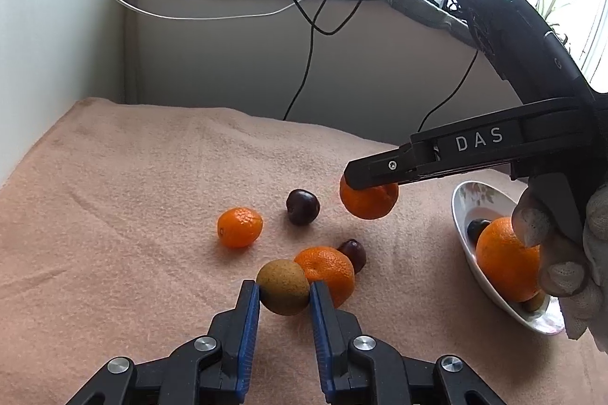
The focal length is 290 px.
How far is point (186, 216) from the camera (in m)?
0.183
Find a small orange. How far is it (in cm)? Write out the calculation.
Location: (325, 263)
Endpoints: (307, 248), (352, 293)
Apparent span = √((352 − 307)² + (293 − 248)²) = 64 px
Actual span ≈ 3.5 cm
Depth = focal length × actual span ÷ apparent span = 290 × 3.5 ÷ 64 = 15.9 cm
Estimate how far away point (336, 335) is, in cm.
8.3
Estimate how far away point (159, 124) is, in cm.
24.3
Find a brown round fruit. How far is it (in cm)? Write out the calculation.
Location: (283, 284)
Endpoints: (276, 259), (290, 315)
Apparent span = √((290 − 276)² + (315 − 259)²) = 58 px
Actual span ≈ 2.5 cm
Depth = focal length × actual span ÷ apparent span = 290 × 2.5 ÷ 58 = 12.5 cm
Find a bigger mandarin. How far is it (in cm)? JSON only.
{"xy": [510, 265], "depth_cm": 16.2}
